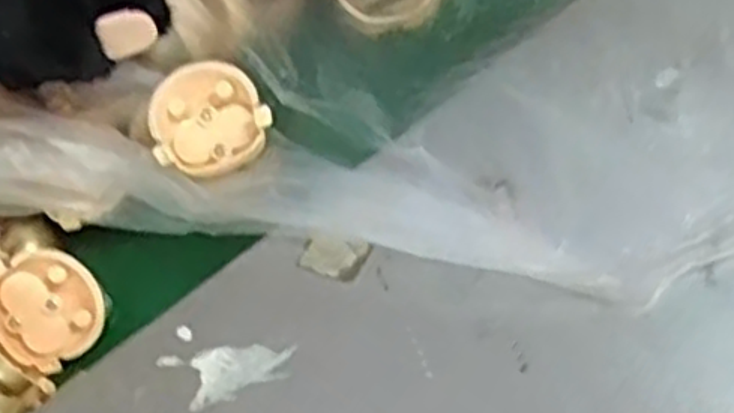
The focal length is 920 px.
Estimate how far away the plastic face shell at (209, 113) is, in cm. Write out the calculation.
Edge pixels: (147, 119), (273, 119)
Actual size: about 5.6 cm
Apparent size = 273 - 147 = 126 px
Depth = focal length * actual size / apparent size = 920 * 5.6 / 126 = 40.9 cm
